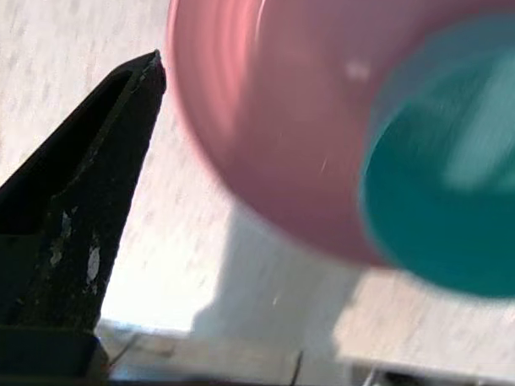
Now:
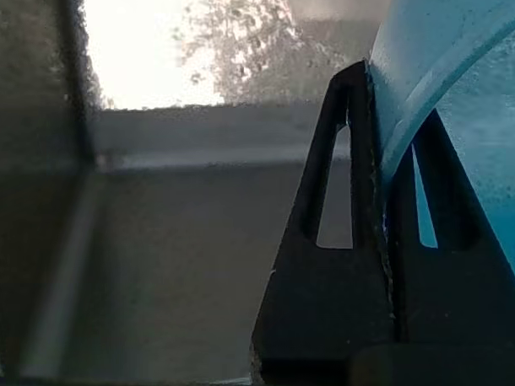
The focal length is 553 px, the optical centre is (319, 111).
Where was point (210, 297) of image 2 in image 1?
out of view
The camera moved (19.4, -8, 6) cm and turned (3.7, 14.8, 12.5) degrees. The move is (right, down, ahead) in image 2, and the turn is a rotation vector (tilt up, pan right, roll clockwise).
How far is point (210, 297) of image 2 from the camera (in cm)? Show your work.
Same point in image 1: out of view, so can't triangulate
Depth ≈ 32.0 cm
